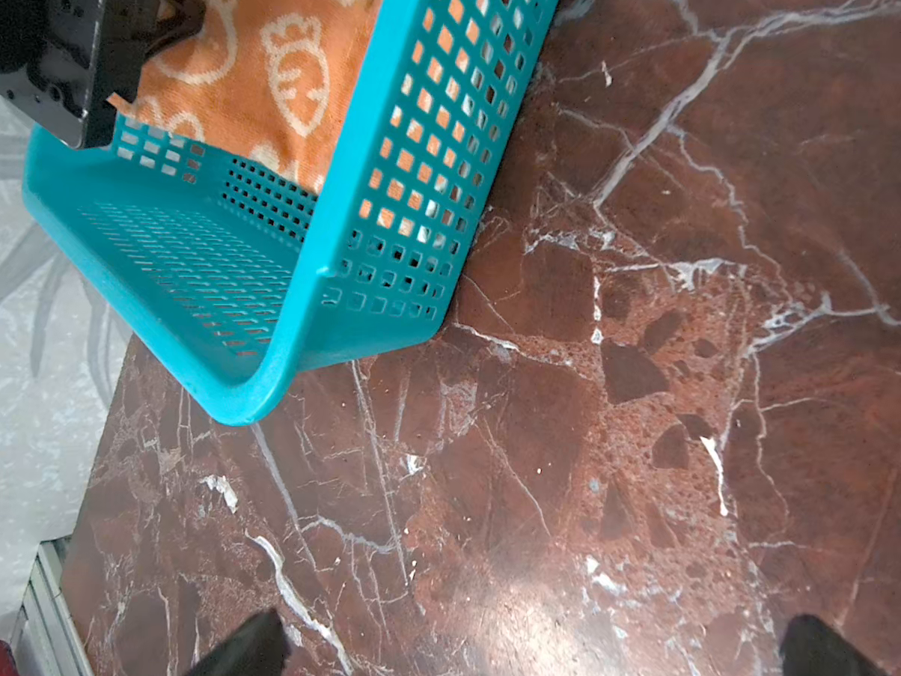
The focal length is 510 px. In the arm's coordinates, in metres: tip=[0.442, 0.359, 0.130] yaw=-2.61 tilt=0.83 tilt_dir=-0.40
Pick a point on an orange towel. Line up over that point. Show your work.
Orange towel: at (253, 87)
Spot straight below the gripper: (690, 536)
Error right in the picture ≈ -0.210 m
Error up in the picture ≈ 0.216 m
Picture right, in the arm's axes = (cos(yaw), sin(yaw)) = (cos(-2.61), sin(-2.61)) = (-0.862, -0.507)
Picture up, in the arm's axes = (-sin(yaw), cos(yaw)) = (0.507, -0.862)
Move = error right × picture right + error up × picture up = -0.210 × (-0.862, -0.507) + 0.216 × (0.507, -0.862) = (0.291, -0.080) m
Goal = tip + move = (0.442, 0.359) + (0.291, -0.080) = (0.733, 0.279) m
Distance to move = √(0.291² + (-0.080)²) = 0.302 m
Lined up already (within 0.02 m)? 0.302 ≥ 0.02, so no
